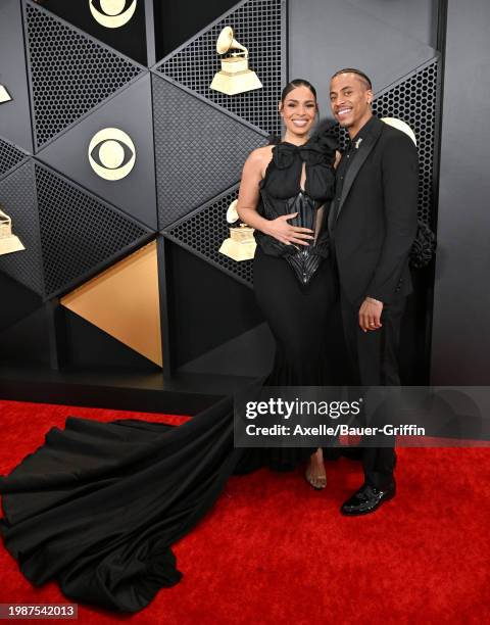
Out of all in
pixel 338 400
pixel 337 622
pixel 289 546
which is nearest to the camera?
pixel 337 622

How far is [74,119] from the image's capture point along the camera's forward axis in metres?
3.67

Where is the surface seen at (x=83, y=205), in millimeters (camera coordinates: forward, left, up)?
(3775, 978, 645)

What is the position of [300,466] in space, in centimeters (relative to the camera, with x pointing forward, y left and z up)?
(299, -27, -73)

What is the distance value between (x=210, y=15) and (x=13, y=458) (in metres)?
2.56

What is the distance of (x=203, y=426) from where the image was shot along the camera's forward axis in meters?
2.70

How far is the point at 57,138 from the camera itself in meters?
3.70

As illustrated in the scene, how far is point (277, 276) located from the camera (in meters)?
2.63

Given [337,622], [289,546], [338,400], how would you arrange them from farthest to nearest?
[338,400]
[289,546]
[337,622]

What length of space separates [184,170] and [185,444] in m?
1.63

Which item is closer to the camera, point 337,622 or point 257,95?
point 337,622

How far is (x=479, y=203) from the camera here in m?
3.01

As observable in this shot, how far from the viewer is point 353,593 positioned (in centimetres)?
211

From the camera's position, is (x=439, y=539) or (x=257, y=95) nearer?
(x=439, y=539)

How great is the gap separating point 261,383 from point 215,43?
1.84 meters

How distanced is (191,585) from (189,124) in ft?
7.88

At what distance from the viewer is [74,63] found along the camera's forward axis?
3.61 meters

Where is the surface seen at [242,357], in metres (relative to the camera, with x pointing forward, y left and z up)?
(3.83, 0.02, -0.28)

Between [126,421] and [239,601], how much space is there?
1.45 metres

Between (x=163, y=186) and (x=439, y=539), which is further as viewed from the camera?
(x=163, y=186)

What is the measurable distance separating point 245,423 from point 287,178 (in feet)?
3.56

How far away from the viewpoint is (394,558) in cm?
230

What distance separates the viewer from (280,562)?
2.28m
